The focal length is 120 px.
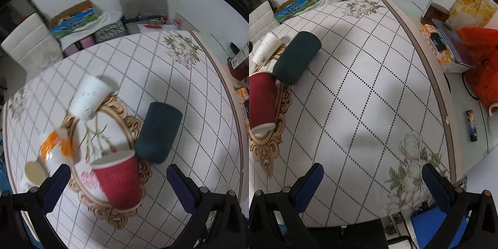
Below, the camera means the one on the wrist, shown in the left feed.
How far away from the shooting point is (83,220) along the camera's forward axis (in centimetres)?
22.9

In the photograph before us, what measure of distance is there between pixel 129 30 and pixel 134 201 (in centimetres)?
101.8

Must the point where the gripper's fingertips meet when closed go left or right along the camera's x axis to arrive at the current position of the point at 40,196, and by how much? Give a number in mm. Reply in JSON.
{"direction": "left", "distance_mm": 51}

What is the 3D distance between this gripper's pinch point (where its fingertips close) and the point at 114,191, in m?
0.093

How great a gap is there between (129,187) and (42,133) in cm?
27.7

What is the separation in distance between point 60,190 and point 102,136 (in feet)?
0.604

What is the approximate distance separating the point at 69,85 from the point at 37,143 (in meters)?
0.196

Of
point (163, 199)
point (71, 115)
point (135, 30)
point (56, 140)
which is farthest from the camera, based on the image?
point (135, 30)

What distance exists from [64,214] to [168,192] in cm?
29.9

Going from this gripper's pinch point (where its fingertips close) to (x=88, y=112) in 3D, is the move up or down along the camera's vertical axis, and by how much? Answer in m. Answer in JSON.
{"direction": "up", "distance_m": 0.066}

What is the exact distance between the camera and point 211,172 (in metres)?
0.223

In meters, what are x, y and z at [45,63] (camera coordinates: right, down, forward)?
(-0.628, -0.511, 0.692)

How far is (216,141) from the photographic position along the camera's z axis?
23.3cm

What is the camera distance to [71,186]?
247 millimetres

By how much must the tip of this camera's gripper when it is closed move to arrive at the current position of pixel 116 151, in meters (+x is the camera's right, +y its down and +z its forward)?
(-0.010, 0.020, 0.126)

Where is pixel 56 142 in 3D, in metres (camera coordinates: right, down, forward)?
(-0.135, 0.035, 0.206)

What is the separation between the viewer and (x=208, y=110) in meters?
0.248

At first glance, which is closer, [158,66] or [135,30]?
[158,66]

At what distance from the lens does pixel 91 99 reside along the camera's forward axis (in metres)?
0.223

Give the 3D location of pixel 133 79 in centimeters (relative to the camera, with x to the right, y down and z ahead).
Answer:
(2.3, -11.2, 27.7)

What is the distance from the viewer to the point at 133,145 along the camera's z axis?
0.829ft

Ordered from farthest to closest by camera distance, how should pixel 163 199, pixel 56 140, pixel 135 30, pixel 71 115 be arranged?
pixel 135 30
pixel 71 115
pixel 163 199
pixel 56 140

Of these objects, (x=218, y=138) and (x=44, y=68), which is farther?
(x=44, y=68)

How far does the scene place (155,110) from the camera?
0.203 m

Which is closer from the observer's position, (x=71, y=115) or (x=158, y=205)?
(x=158, y=205)

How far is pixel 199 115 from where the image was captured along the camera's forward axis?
24.9cm

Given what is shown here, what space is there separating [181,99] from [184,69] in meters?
0.096
